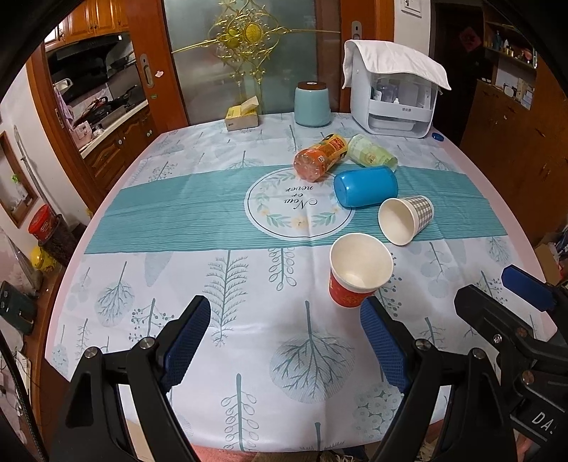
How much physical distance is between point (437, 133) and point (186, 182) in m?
0.83

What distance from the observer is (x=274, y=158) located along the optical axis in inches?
19.12

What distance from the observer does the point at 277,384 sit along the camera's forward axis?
207 millimetres

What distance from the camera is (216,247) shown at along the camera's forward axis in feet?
1.09

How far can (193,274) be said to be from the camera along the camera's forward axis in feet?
1.00

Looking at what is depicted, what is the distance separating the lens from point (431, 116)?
48.1cm

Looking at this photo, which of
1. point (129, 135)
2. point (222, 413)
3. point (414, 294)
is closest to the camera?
point (222, 413)

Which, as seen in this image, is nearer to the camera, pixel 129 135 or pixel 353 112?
pixel 353 112

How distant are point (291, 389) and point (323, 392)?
36 millimetres

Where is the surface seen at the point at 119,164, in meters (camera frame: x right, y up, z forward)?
(-1.181, 0.560, 1.188)

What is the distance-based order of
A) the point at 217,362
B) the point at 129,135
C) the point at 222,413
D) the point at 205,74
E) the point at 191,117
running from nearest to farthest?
the point at 222,413, the point at 217,362, the point at 205,74, the point at 191,117, the point at 129,135

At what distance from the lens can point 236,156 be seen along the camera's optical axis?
1.657ft

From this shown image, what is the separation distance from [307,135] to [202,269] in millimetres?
460

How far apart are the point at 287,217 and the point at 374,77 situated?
459 mm

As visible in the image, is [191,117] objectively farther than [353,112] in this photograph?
Yes

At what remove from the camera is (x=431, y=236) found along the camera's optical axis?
320 millimetres

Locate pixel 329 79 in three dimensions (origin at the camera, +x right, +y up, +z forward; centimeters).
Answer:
(17.3, 60.1, 63.7)

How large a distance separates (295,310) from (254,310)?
0.05 meters

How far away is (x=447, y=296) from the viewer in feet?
0.82

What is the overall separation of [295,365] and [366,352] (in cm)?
8.5

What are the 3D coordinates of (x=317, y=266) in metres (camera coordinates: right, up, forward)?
(0.049, -0.035, 0.301)

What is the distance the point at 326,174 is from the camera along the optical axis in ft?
1.43

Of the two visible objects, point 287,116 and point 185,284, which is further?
point 287,116
